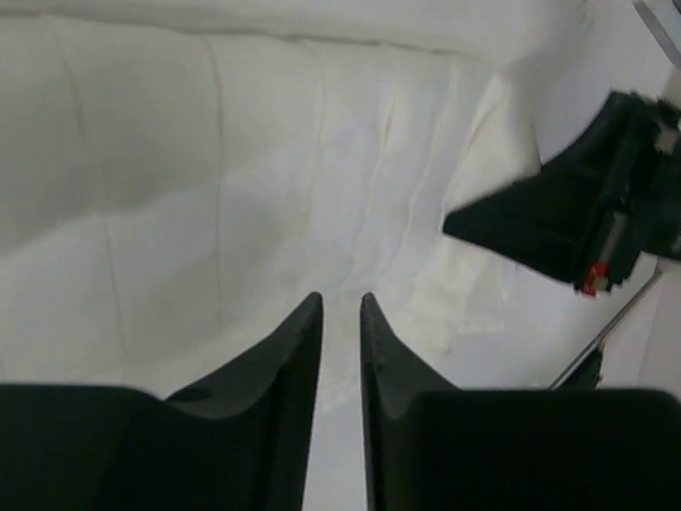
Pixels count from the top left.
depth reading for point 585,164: 24.8 centimetres
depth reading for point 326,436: 30.7 centimetres
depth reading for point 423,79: 24.7 centimetres
